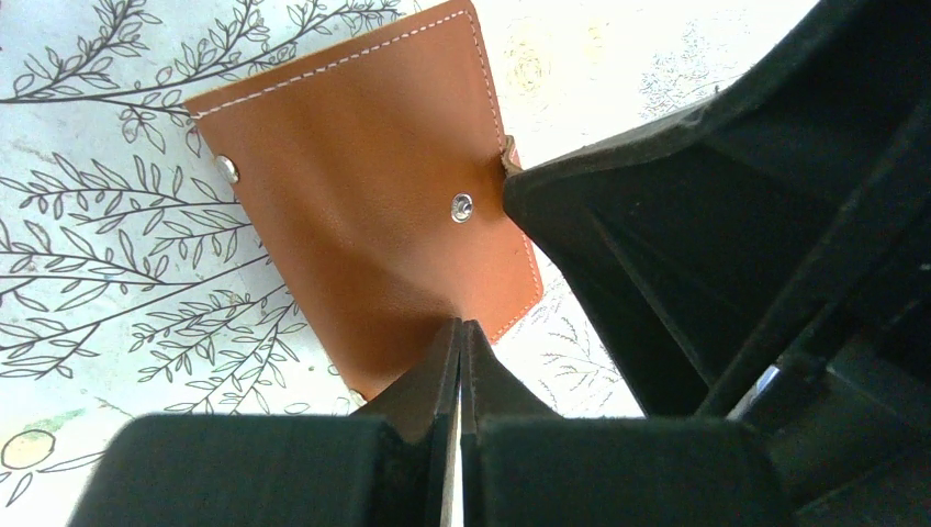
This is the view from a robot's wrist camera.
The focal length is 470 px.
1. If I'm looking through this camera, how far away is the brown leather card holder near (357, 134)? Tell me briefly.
113 millimetres from the camera.
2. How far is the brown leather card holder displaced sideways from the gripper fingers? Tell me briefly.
24 millimetres left or so.
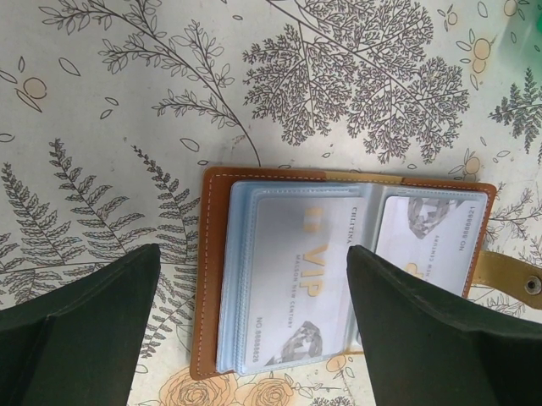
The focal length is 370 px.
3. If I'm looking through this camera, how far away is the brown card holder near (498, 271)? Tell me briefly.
205 millimetres from the camera.
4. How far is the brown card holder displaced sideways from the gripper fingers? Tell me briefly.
138 millimetres right or so.
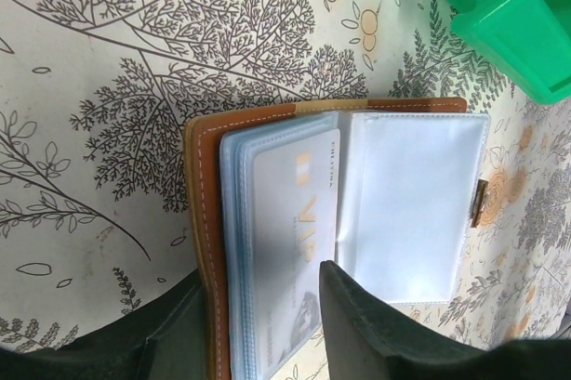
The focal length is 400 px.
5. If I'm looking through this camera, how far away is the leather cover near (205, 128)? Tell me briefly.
110 millimetres from the camera.
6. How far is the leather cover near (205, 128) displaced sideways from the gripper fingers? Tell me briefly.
17 millimetres left or so.
